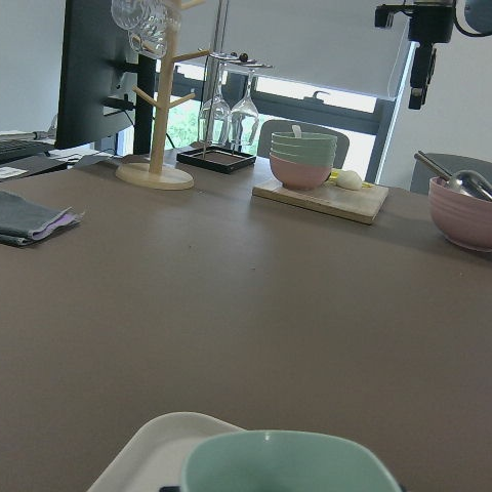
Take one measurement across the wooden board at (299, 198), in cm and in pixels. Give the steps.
True size ≈ 26.0 cm
Endpoints: (254, 195), (380, 205)
Size in the image = √((380 − 254)² + (205 − 195)²) = 126 px
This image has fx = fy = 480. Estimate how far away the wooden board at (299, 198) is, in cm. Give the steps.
Depth = focal length × true size / size in the image = 480 × 26.0 / 126 = 99.0 cm
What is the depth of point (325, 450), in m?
0.176
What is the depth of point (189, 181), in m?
0.901
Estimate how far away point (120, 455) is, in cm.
26.9
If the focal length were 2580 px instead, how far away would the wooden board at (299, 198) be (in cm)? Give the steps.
Depth = focal length × true size / size in the image = 2580 × 26.0 / 126 = 532.4 cm
